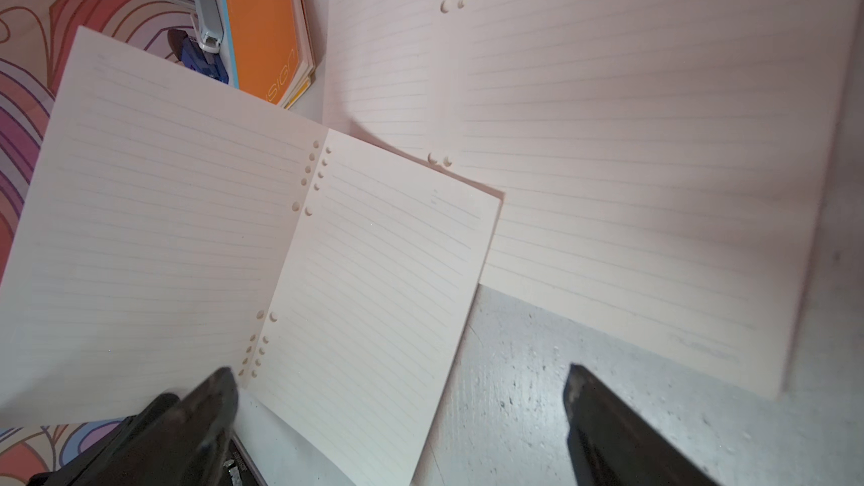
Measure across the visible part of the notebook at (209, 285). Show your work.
True span ~ 24.6 cm
Edges: (18, 227), (453, 359)
Span in the image = sqrt((453 - 18)**2 + (359 - 227)**2) = 455 px
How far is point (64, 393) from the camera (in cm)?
20.4
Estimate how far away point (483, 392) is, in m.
0.193
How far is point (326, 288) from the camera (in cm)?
28.1
